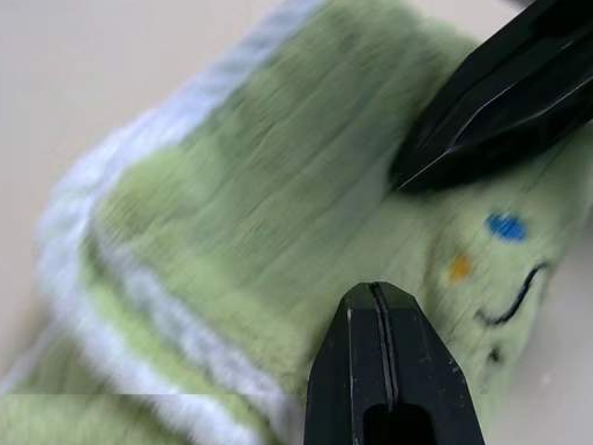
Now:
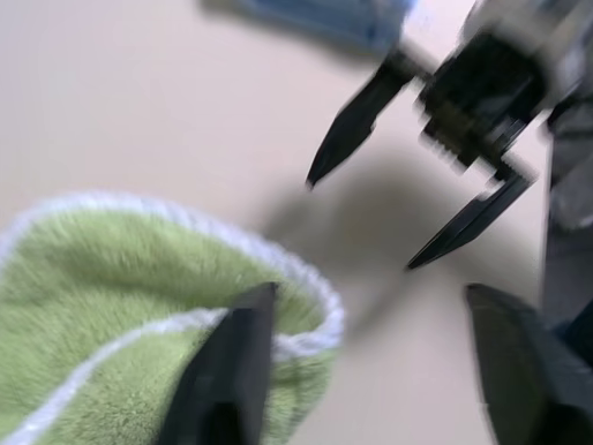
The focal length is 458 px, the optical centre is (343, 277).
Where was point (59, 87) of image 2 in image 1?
out of view
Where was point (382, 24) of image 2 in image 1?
out of view
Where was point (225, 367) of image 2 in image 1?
on the gripper
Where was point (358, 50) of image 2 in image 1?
out of view
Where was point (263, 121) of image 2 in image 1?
out of view
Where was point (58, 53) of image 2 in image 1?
out of view
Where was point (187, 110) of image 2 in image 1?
out of view
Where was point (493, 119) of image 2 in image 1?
moved
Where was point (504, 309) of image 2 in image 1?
on the gripper
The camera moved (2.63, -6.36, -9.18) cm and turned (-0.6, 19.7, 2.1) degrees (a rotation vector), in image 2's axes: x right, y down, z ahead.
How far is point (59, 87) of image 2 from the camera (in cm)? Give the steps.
In image 1: out of view, so can't triangulate
Depth by eye ≈ 27.4 cm
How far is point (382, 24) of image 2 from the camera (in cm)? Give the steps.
In image 1: out of view, so can't triangulate
Depth by eye ≈ 34.8 cm
